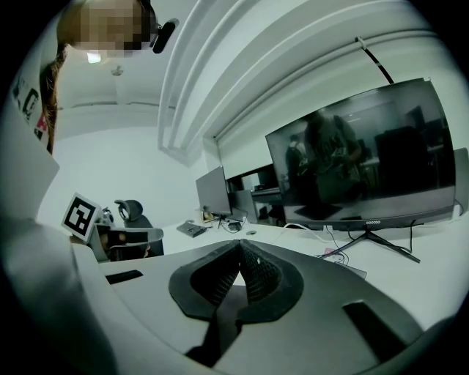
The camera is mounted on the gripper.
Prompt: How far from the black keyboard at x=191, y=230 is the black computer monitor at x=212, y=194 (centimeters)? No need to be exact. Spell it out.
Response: Thirty-four centimetres

